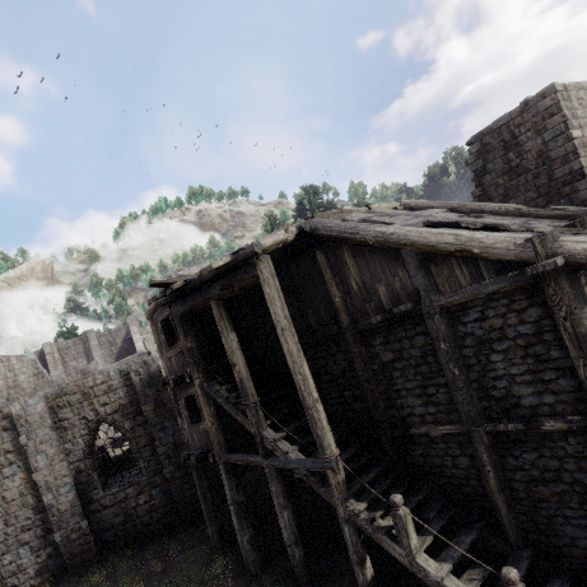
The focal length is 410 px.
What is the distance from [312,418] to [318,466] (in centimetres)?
124

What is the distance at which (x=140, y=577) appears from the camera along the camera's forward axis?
46.1 ft

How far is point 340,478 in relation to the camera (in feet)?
30.8

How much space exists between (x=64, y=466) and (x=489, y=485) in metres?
15.8

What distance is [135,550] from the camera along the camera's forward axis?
1549cm

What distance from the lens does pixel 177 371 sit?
1401 centimetres

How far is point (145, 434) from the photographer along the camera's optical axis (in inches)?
686

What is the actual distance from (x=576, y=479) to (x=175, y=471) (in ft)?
48.5

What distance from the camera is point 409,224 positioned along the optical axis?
1107 cm

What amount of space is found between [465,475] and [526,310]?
4.12m

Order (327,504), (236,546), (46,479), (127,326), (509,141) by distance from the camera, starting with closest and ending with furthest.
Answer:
(327,504) < (236,546) < (46,479) < (509,141) < (127,326)

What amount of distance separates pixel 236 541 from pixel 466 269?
12.7 meters

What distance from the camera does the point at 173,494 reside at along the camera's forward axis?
17054mm

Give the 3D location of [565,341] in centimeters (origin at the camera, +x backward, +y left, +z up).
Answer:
(-790, -490, -94)

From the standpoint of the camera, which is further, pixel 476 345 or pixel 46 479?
pixel 46 479

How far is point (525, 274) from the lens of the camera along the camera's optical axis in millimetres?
8246

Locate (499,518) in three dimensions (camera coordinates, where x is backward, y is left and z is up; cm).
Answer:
(-904, -450, -501)

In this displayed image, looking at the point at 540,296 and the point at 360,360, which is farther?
the point at 360,360

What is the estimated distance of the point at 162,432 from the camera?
57.0 feet

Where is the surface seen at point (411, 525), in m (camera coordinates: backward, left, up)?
(-8.44, -2.47, -4.92)

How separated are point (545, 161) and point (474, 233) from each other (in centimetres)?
1398

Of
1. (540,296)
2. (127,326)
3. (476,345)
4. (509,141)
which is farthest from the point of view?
(127,326)
